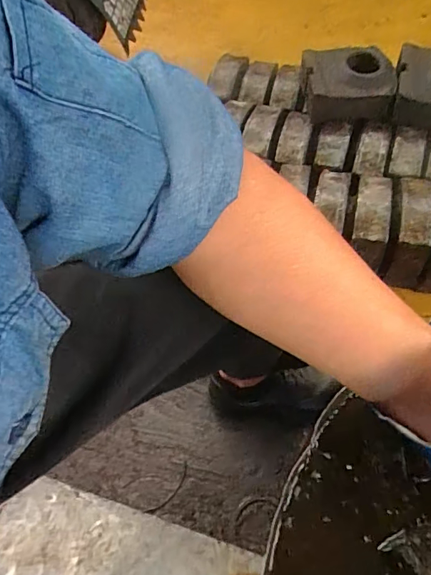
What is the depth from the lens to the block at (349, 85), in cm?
94.6
